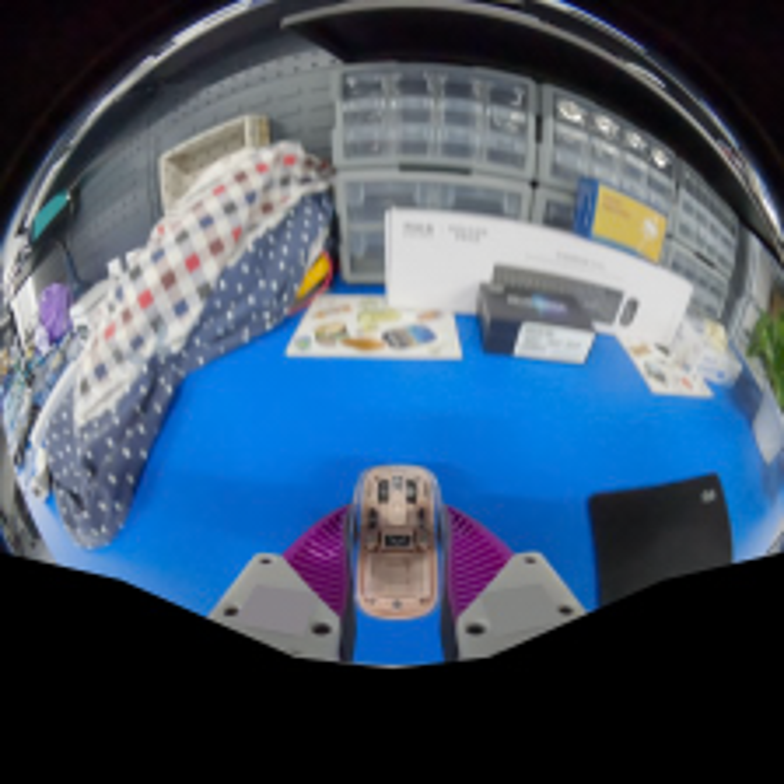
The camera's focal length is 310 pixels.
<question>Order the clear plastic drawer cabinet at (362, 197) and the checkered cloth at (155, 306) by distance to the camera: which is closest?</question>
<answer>checkered cloth</answer>
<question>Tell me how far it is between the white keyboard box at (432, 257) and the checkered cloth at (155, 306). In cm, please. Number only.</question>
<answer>35.4</answer>
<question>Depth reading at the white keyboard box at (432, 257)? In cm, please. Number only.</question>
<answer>37.2</answer>
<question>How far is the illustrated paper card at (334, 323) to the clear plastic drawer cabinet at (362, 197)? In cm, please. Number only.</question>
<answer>19.3</answer>
